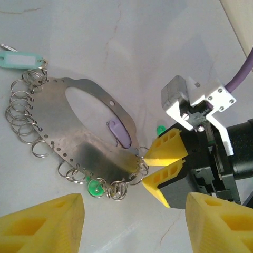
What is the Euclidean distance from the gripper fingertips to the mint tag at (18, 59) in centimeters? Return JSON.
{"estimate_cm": 22.6}
